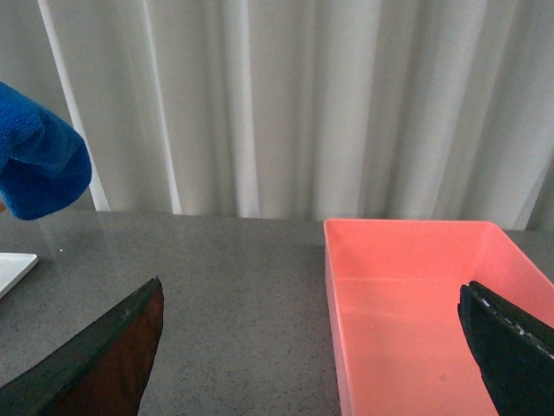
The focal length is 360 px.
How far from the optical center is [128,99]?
66.4 cm

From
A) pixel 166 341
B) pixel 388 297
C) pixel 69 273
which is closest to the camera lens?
pixel 166 341

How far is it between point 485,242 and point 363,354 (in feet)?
0.817

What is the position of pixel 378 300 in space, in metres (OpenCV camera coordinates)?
(0.146, 0.133, 0.509)

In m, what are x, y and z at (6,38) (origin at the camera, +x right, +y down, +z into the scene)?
(-0.463, -0.291, 0.608)

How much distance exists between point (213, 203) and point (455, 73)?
0.500m

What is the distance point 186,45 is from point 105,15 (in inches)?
5.54

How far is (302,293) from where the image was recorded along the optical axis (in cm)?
52.7

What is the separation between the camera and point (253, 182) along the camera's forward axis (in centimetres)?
68.2

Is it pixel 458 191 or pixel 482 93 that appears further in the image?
pixel 458 191

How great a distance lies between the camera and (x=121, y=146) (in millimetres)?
695

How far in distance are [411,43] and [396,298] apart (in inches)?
15.67

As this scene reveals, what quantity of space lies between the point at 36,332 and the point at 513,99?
2.642 ft

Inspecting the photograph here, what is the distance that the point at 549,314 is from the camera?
1.279 feet

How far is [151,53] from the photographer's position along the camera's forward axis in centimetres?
57.4

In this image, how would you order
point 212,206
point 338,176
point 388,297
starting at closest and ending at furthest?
point 388,297, point 338,176, point 212,206

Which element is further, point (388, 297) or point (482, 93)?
point (482, 93)

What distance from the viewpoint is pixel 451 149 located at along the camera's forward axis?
60.6 centimetres

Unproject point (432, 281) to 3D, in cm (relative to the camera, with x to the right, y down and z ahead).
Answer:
(23.9, 11.3, 54.6)

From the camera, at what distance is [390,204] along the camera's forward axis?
72.4 centimetres

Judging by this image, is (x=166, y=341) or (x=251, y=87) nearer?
(x=166, y=341)

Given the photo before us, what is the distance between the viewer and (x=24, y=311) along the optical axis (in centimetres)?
50.0

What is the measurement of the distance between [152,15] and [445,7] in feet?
1.426
